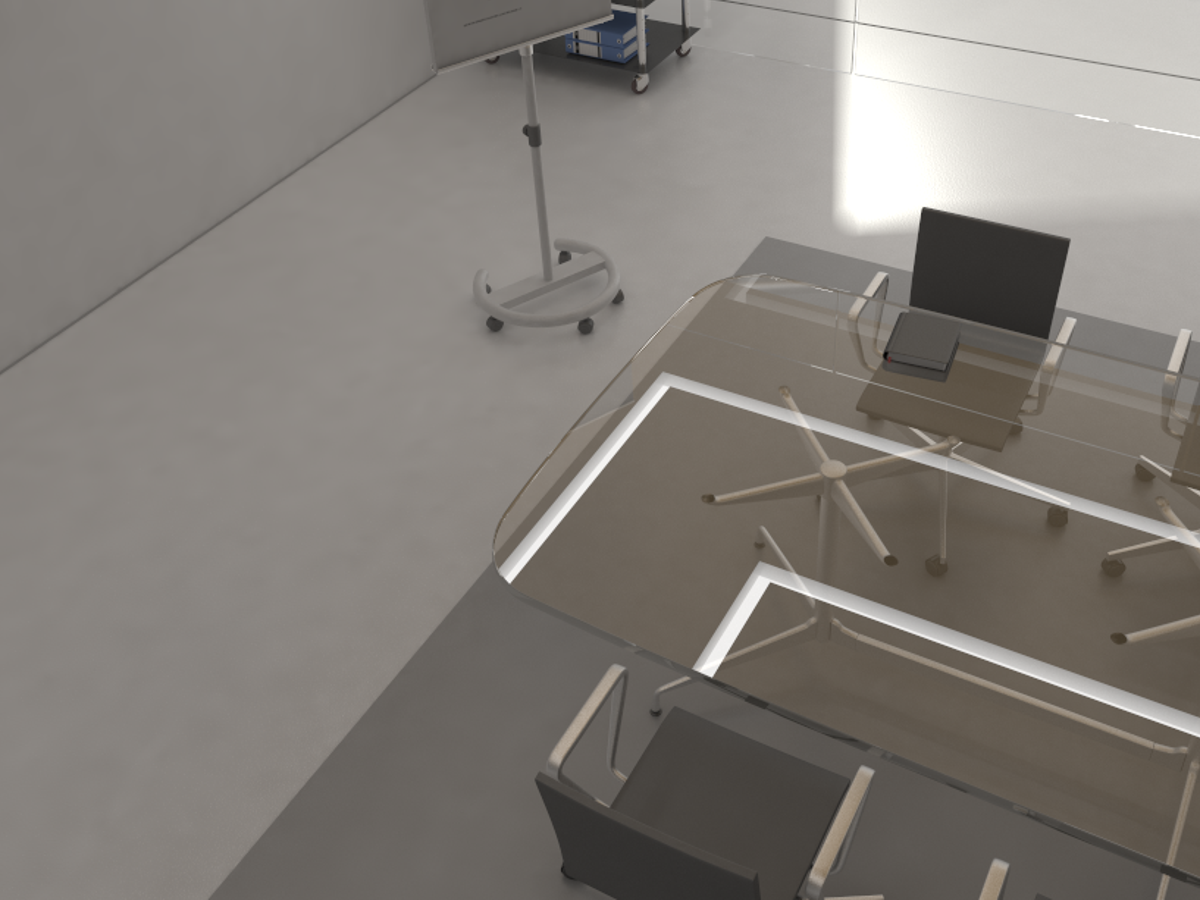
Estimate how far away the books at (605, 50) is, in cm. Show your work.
Endpoints: (565, 45), (638, 51)
Real span ≈ 35.0 cm
Span in the image = √((638 − 565)² + (51 − 45)²) = 73 px
Focal length ≈ 1300 px
Depth = focal length × real span ÷ span in the image = 1300 × 35.0 ÷ 73 = 623.3 cm
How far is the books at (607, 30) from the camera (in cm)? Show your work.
Endpoints: (566, 34), (637, 34)
Real span ≈ 33.9 cm
Span in the image = 637 − 566 = 71 px
Depth = focal length × real span ÷ span in the image = 1300 × 33.9 ÷ 71 = 620.7 cm
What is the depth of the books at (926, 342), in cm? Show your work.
Endpoints: (890, 335), (956, 349)
Real span ≈ 17.3 cm
Span in the image = √((956 − 890)² + (349 − 335)²) = 67 px
Depth = focal length × real span ÷ span in the image = 1300 × 17.3 ÷ 67 = 335.7 cm
